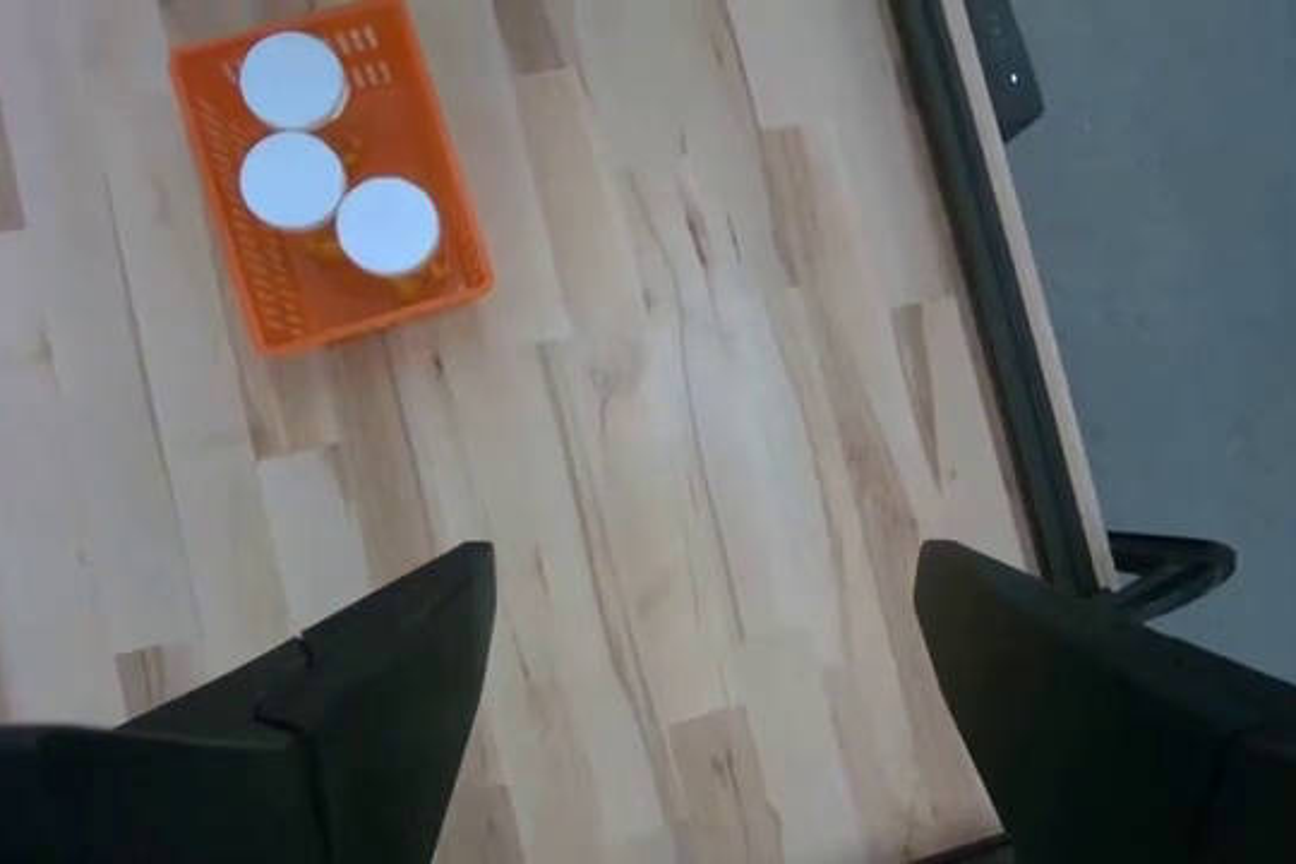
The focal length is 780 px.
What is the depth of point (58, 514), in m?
0.391
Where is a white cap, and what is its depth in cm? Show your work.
Pixel: (387, 217)
Opposite edges: (337, 228), (440, 228)
Span in pixels = 440 − 337 = 103 px
Actual span ≈ 4.5 cm
Depth = focal length × actual span / span in pixels = 780 × 4.5 / 103 = 34.1 cm
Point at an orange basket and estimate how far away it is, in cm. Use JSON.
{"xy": [313, 301], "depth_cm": 40.4}
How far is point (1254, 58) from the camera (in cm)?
140.3
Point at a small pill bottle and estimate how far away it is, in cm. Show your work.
Pixel: (291, 80)
Opposite edges: (248, 104), (336, 60)
Span in pixels = √((336 − 248)² + (104 − 60)²) = 98 px
Actual span ≈ 4.4 cm
Depth = focal length × actual span / span in pixels = 780 × 4.4 / 98 = 35.0 cm
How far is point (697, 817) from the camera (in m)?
0.410
